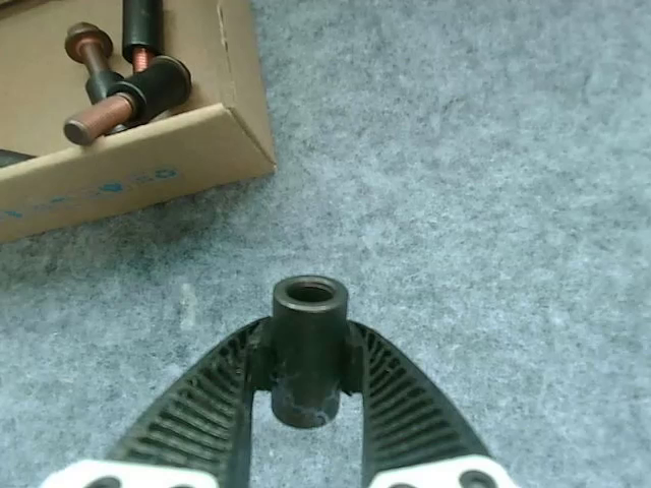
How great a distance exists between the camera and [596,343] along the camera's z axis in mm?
159

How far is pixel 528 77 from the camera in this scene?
18.6cm

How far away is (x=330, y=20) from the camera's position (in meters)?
0.210

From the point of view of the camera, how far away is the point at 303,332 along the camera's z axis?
0.104 metres

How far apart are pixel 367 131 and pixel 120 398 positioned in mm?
150

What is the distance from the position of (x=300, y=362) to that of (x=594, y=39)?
175 millimetres

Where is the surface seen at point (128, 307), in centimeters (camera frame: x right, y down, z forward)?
(-8.9, 2.7, 19.6)

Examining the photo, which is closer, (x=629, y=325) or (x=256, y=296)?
(x=629, y=325)

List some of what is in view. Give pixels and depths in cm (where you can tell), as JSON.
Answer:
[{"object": "black sleeve", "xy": [308, 306]}, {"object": "cardboard box", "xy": [131, 173], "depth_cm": 17.4}]

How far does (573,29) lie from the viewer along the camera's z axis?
7.35 inches

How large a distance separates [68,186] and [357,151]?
11.3cm

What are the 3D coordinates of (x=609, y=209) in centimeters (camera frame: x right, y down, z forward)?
(10.0, -1.3, 16.8)

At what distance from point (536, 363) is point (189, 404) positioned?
12.4cm

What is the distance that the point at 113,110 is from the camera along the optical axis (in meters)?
0.165

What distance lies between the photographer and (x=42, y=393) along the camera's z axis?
0.195 metres

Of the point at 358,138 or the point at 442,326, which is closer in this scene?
the point at 442,326

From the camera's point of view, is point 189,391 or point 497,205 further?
point 497,205

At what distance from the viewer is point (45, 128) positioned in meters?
0.225
